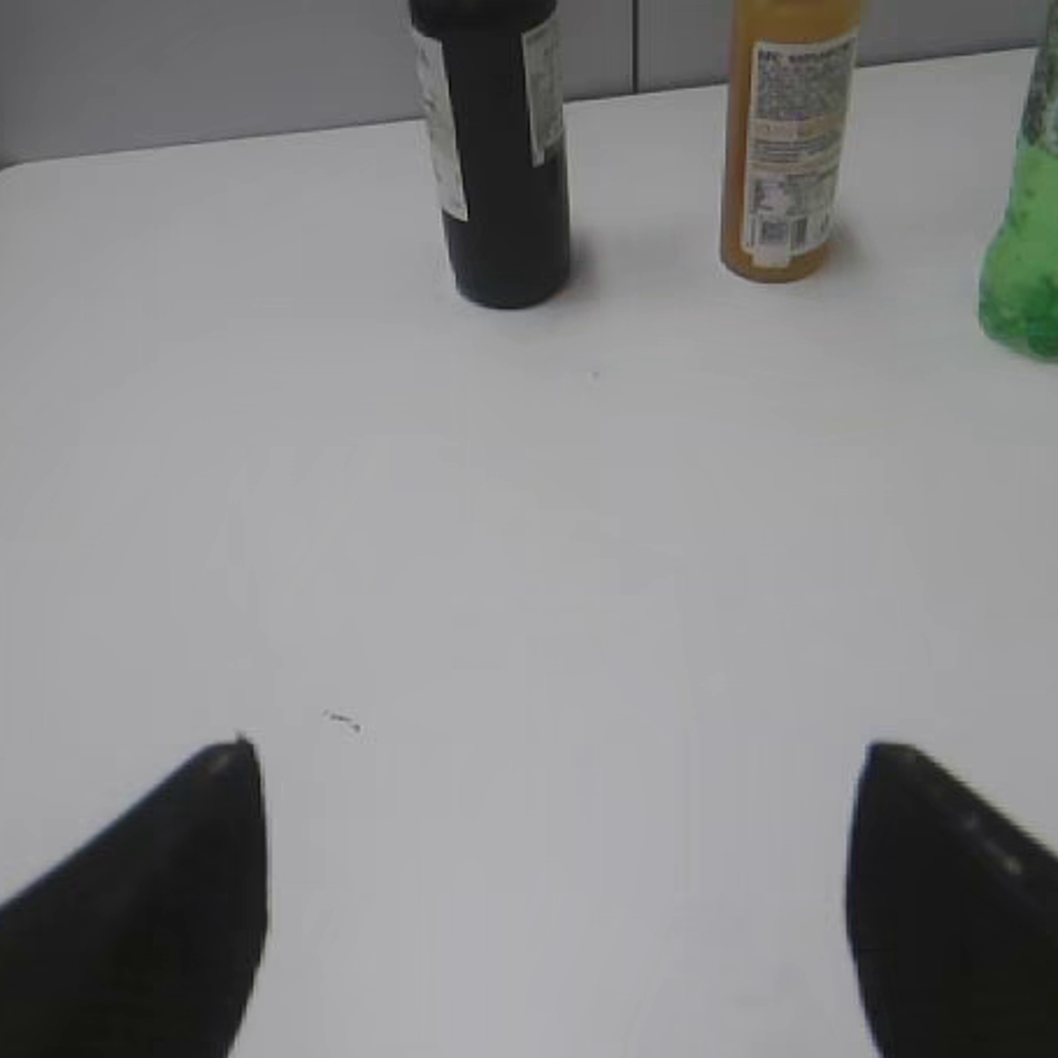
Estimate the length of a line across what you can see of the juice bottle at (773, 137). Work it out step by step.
True span: about 4.7 cm
Edge pixels: (728, 135), (839, 142)
Apparent span = sqrt((839 - 728)^2 + (142 - 135)^2) = 111 px
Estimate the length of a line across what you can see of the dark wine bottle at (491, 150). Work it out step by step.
True span: about 5.7 cm
Edge pixels: (433, 158), (564, 140)
Apparent span = sqrt((564 - 433)^2 + (158 - 140)^2) = 132 px
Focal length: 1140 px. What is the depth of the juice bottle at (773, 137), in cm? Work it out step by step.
Distance from the camera = focal length * true span / apparent span = 1140 * 4.7 / 111 = 48.3 cm
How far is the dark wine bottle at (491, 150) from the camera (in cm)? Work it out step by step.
Distance from the camera = focal length * true span / apparent span = 1140 * 5.7 / 132 = 49.2 cm
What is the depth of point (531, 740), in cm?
37.7
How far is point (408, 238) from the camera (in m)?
0.587
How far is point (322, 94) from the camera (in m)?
0.645
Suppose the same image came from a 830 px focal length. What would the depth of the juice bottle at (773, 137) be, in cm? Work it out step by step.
Distance from the camera = focal length * true span / apparent span = 830 * 4.7 / 111 = 35.1 cm
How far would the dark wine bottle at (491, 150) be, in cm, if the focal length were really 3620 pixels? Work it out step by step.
Distance from the camera = focal length * true span / apparent span = 3620 * 5.7 / 132 = 156.3 cm
